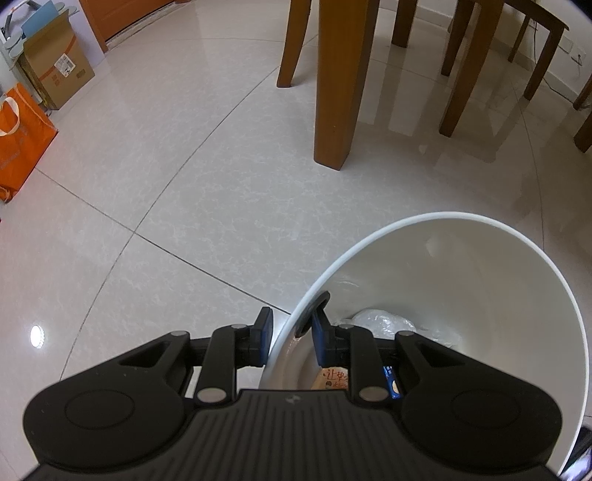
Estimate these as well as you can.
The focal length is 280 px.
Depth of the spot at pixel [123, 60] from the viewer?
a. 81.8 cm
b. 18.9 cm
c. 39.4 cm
a
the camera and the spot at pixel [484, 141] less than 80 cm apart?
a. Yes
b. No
a
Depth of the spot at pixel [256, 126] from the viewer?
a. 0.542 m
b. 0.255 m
a
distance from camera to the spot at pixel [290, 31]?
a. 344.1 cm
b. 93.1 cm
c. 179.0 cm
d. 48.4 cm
d
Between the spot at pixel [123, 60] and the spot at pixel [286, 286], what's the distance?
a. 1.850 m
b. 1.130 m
b
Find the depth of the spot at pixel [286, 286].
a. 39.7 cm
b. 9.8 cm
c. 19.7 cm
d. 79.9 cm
a
